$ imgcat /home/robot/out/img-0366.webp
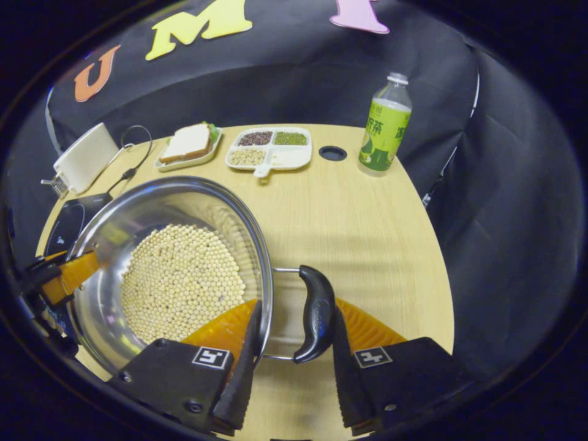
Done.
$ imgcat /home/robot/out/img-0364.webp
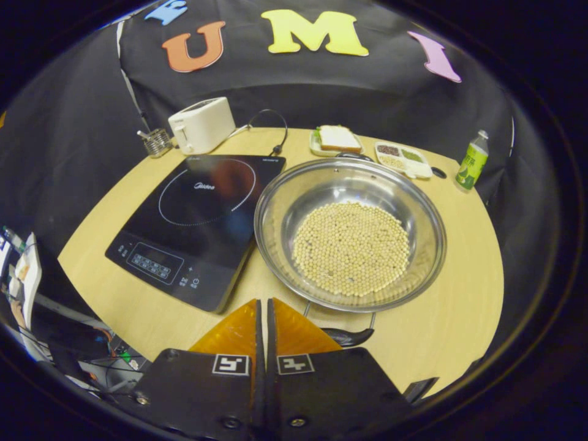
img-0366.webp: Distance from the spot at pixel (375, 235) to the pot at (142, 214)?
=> about 31.5 cm
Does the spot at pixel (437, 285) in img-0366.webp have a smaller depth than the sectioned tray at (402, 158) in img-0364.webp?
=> yes
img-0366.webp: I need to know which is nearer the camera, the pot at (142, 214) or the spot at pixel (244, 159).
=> the pot at (142, 214)
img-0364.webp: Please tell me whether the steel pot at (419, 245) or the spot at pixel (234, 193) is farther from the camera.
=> the spot at pixel (234, 193)
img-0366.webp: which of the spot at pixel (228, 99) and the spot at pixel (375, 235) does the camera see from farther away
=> the spot at pixel (228, 99)
